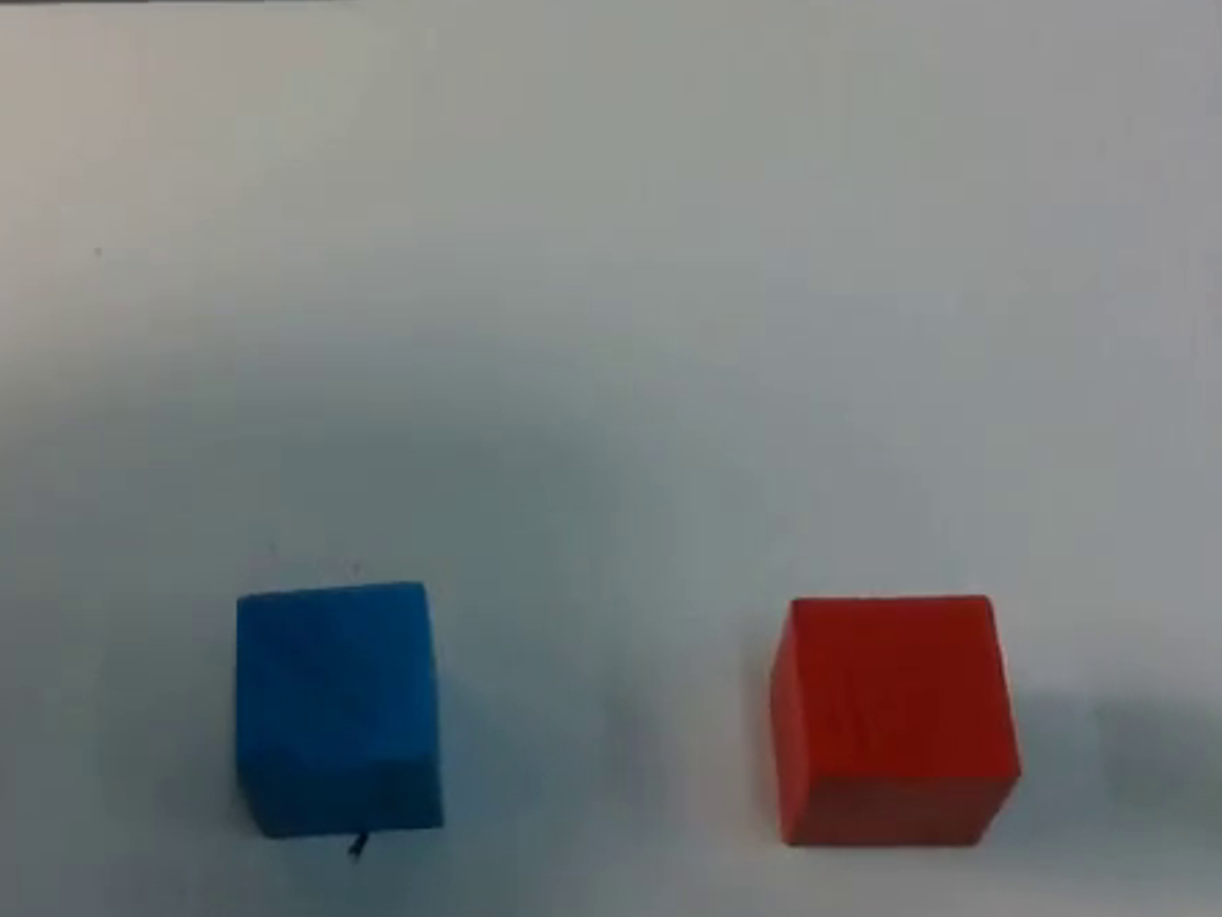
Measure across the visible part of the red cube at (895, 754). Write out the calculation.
True size ~ 6.3 cm
Edges: (893, 599), (897, 847)
Size in the image = sqrt((897 - 893)**2 + (847 - 599)**2) = 248 px
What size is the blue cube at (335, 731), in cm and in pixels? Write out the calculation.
True size ~ 6.6 cm
Edges: (327, 586), (342, 836)
Size in the image = sqrt((342 - 327)**2 + (836 - 586)**2) = 250 px
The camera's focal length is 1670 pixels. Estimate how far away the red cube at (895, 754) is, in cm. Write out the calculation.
Distance from the camera = focal length * true size / size in the image = 1670 * 6.3 / 248 = 42.4 cm
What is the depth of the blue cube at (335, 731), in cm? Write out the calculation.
Distance from the camera = focal length * true size / size in the image = 1670 * 6.6 / 250 = 44.1 cm
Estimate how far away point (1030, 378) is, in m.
0.491
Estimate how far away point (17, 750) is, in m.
0.459
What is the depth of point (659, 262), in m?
0.521
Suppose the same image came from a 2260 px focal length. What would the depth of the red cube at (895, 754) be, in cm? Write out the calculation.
Distance from the camera = focal length * true size / size in the image = 2260 * 6.3 / 248 = 57.4 cm
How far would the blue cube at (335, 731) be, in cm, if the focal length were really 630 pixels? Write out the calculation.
Distance from the camera = focal length * true size / size in the image = 630 * 6.6 / 250 = 16.6 cm
